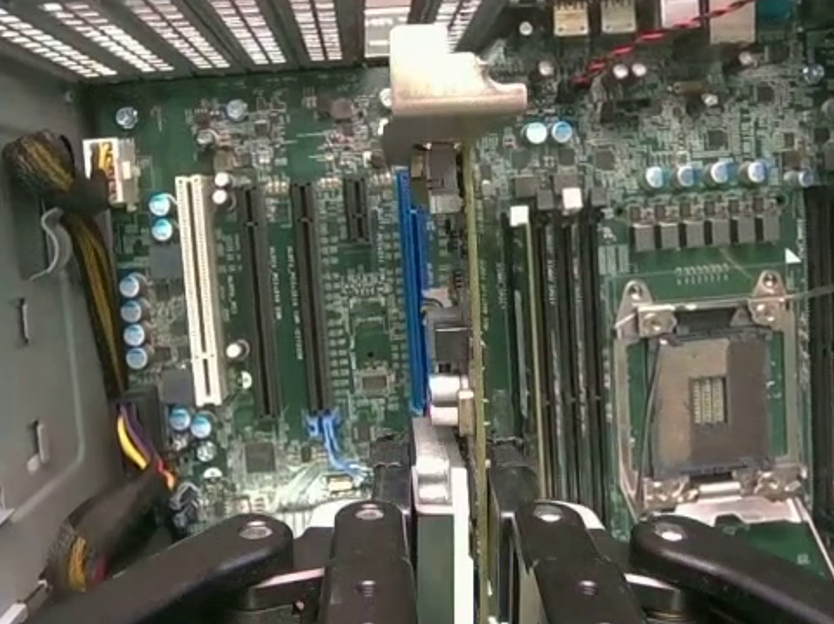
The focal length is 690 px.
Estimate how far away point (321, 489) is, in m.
0.270
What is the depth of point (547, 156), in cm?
26.7
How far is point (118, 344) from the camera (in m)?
0.258
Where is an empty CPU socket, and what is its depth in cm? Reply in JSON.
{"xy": [711, 396], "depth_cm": 27.5}
